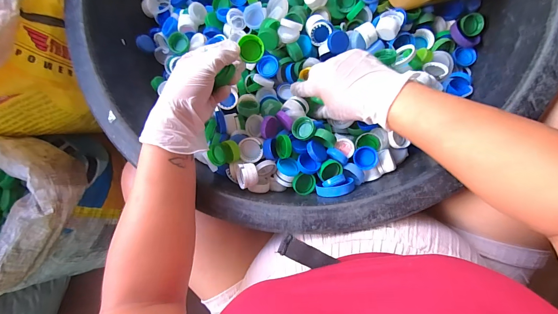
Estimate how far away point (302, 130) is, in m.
0.366
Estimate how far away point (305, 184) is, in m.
0.376
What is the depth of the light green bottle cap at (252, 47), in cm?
33.7
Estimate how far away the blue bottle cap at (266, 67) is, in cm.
42.0
